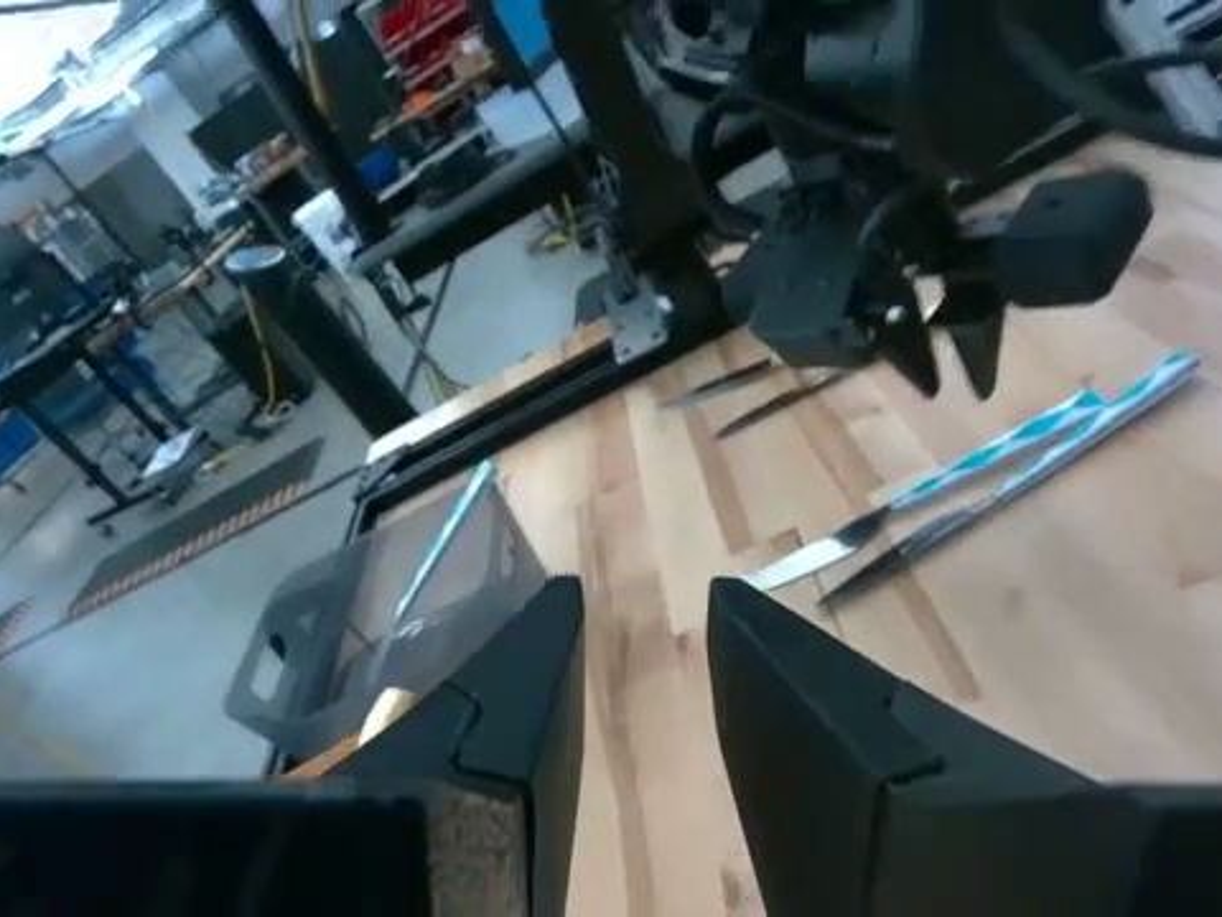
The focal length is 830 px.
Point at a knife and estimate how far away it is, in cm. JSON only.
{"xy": [1151, 390], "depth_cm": 41.9}
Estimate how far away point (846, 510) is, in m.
0.483
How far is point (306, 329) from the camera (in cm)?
208.7
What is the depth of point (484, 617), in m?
0.484
